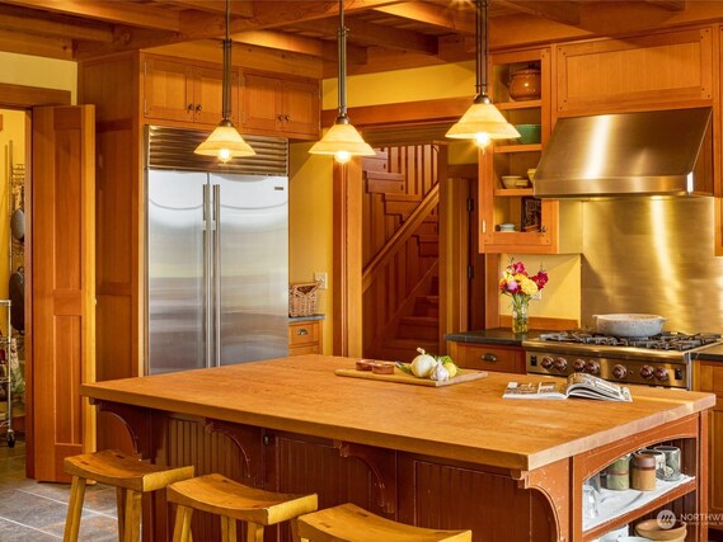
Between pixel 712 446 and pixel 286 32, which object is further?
pixel 286 32

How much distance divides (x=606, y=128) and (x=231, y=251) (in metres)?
2.42

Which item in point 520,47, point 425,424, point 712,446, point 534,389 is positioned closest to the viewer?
point 425,424

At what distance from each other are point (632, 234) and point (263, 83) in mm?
2556

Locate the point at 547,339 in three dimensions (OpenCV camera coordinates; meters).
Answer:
(1.00, 0.37, 5.62)

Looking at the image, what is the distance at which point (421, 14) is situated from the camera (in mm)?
5467

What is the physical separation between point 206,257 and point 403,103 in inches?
64.3

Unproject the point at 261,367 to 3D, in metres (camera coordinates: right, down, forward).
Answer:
(-0.45, 0.43, 4.63)

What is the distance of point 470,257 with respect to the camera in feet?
27.3

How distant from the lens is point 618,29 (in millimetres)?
5554

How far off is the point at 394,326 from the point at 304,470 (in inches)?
238

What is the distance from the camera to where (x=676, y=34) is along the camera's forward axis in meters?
5.43

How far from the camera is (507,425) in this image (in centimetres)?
322

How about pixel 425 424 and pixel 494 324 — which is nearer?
pixel 425 424

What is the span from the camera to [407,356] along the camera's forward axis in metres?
9.69

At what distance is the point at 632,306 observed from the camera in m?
5.98

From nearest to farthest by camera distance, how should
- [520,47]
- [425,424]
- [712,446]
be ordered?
1. [425,424]
2. [712,446]
3. [520,47]

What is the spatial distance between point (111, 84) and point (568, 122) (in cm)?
273

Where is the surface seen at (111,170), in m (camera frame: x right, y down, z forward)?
(-1.52, -0.61, 6.32)

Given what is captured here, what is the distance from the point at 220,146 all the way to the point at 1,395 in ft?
14.8

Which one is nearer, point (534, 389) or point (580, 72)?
point (534, 389)

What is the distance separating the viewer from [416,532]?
3126 mm

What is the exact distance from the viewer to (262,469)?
3963mm
